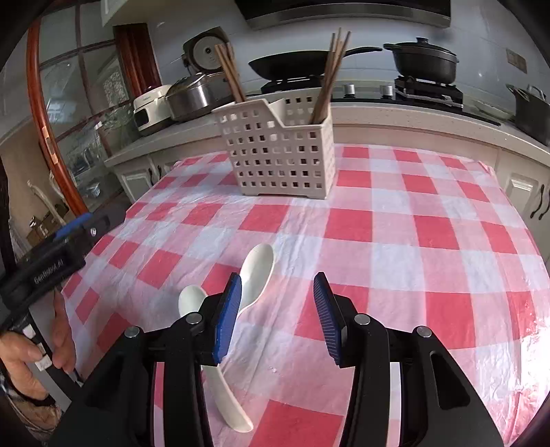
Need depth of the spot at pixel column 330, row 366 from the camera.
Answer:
About 13.2 cm
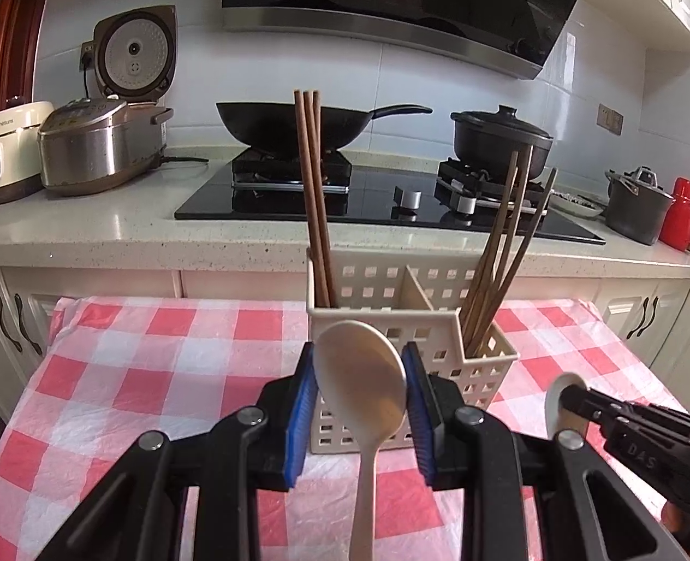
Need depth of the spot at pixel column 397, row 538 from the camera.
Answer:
About 18.6 cm
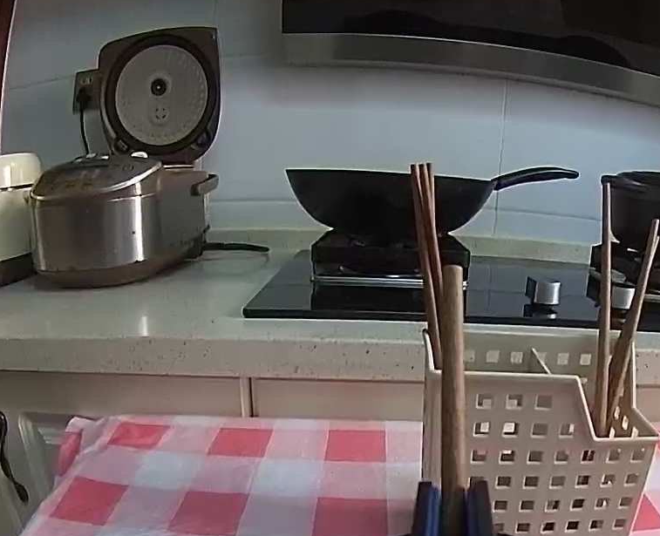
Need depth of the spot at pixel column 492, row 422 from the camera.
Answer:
About 28.0 cm
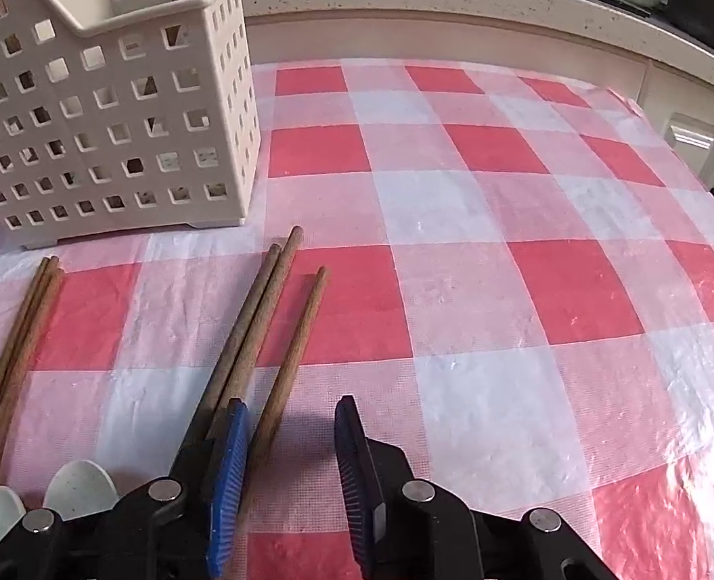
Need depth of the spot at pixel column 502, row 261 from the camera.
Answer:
About 18.0 cm
